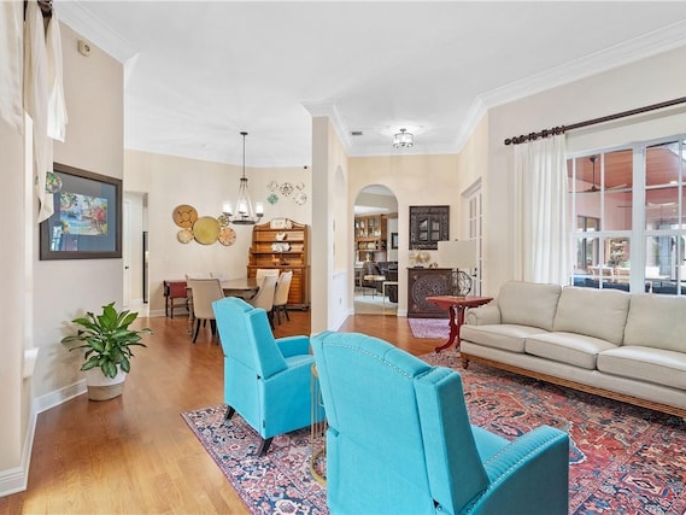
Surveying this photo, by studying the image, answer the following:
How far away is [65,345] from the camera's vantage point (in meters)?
3.18

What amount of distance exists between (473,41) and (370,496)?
12.0 feet

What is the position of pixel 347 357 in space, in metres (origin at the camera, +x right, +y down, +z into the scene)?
(0.02, 0.35, 1.36)

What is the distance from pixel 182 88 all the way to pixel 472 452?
481cm

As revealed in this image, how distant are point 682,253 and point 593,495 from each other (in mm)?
2700

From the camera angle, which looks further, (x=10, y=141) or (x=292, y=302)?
(x=292, y=302)

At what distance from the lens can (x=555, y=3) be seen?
298cm

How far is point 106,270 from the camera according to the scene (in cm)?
356

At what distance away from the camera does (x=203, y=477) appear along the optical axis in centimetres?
211

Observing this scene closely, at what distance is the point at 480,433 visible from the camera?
5.57 feet

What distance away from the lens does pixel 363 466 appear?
1476 millimetres

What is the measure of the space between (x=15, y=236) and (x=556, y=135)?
4.58 metres

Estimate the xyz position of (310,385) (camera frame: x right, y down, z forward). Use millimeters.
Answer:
(-203, 800, 2453)

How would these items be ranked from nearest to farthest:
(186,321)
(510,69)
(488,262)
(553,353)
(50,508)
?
(50,508)
(553,353)
(510,69)
(488,262)
(186,321)

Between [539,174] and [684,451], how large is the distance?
9.09ft

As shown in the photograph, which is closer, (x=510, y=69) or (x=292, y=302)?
(x=510, y=69)

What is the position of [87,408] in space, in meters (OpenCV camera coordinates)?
(-1.97, 1.16, 3.02)

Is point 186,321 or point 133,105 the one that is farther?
point 186,321

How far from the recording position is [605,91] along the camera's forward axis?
382cm

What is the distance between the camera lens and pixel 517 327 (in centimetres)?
384

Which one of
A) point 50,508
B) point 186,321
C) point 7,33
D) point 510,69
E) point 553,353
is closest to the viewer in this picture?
point 7,33

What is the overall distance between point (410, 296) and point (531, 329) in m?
3.27

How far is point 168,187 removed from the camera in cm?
729
